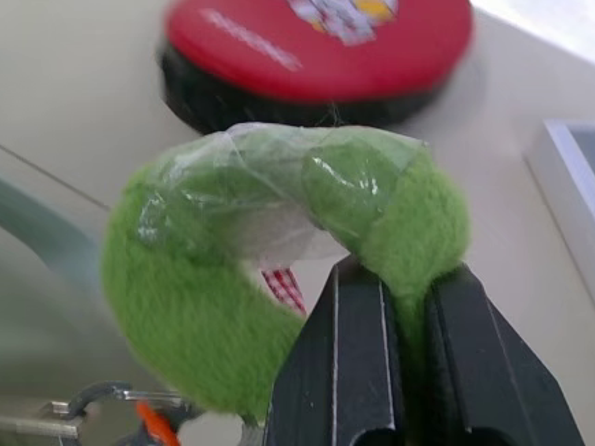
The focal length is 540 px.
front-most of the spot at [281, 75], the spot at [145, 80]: the spot at [281, 75]
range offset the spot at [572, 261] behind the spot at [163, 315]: 25.8 cm
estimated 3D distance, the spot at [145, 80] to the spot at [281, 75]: 13.0 cm
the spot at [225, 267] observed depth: 9.8 cm
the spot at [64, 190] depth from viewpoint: 33.6 cm
